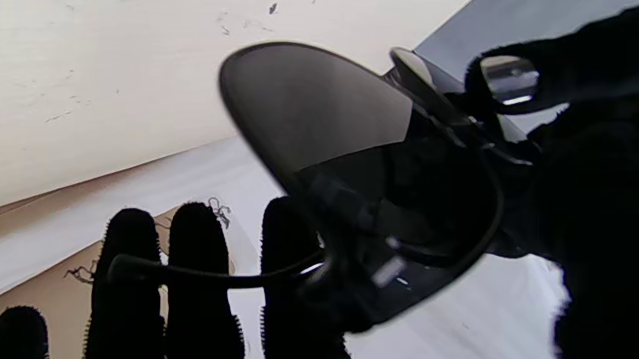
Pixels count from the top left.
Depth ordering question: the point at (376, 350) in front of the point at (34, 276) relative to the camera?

No

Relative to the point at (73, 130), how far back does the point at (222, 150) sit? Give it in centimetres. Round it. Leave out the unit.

28

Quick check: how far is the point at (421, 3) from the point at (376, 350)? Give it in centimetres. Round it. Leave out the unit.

49

